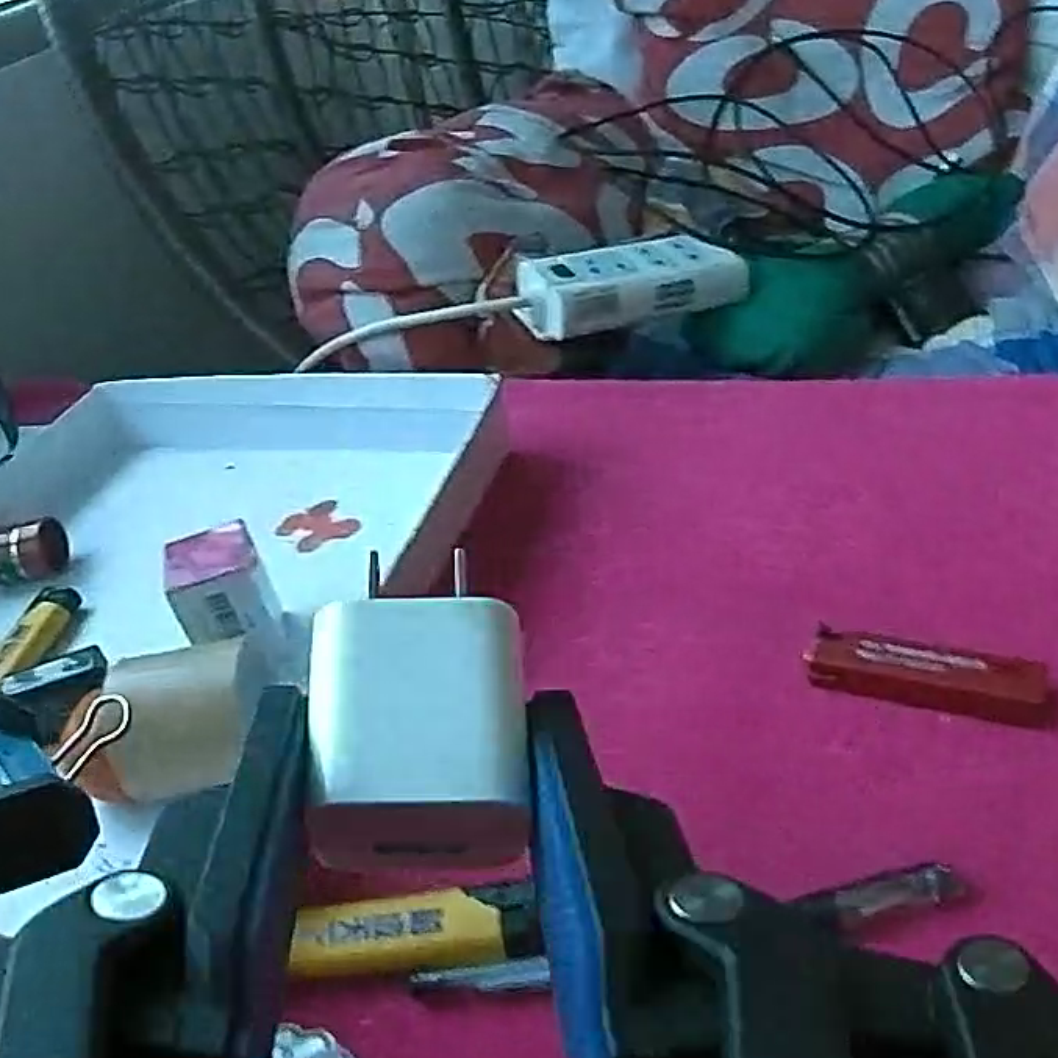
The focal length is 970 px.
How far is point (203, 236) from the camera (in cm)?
59.7
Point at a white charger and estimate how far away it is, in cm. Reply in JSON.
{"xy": [421, 721], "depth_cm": 10.9}
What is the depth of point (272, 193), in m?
0.680
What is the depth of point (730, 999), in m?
0.066
